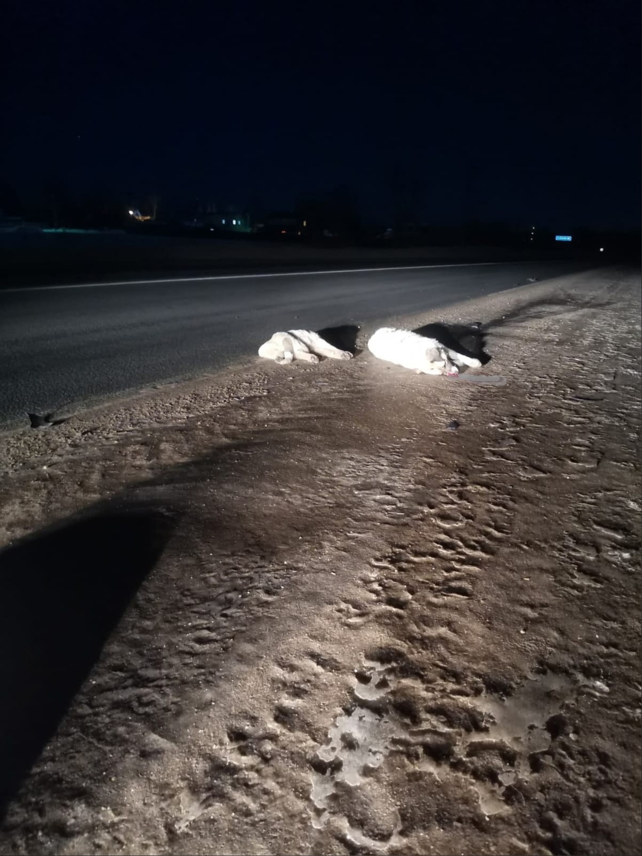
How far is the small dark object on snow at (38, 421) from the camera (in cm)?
586.7
